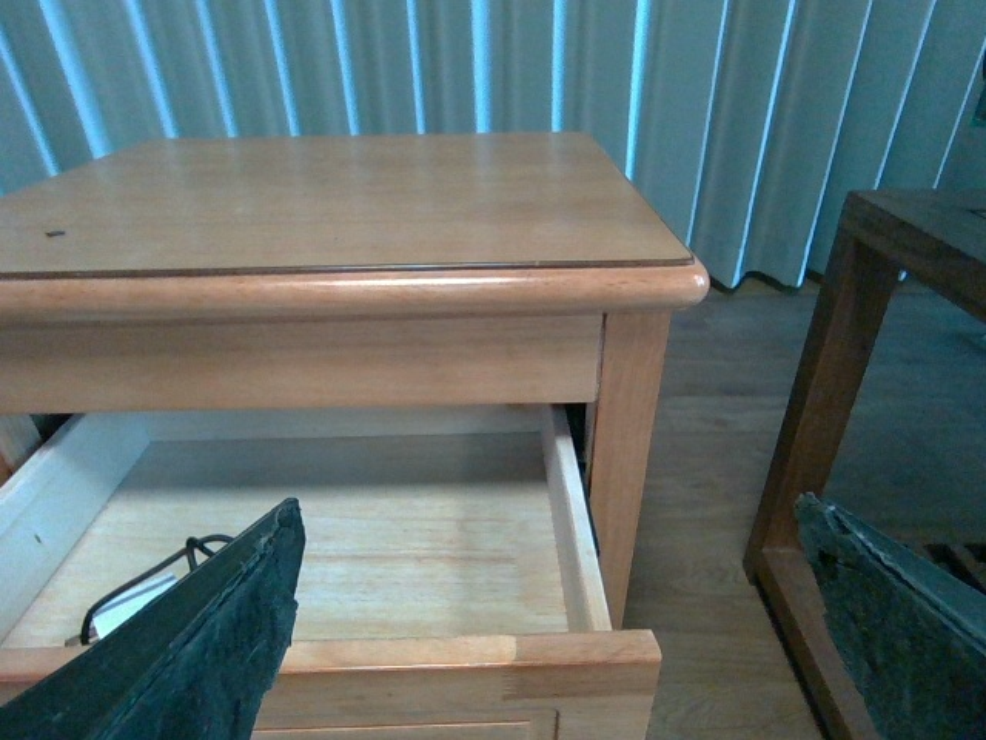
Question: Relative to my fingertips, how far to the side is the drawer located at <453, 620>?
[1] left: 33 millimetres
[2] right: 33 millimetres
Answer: 1

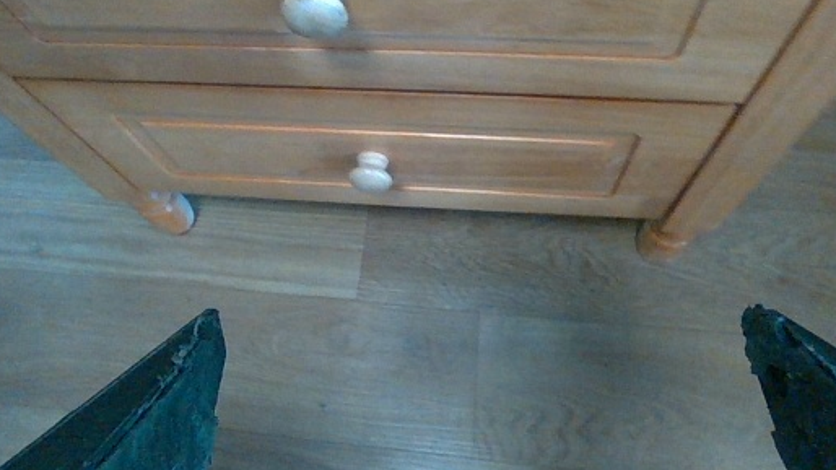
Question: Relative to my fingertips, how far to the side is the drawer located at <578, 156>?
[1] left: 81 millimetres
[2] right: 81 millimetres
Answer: 2

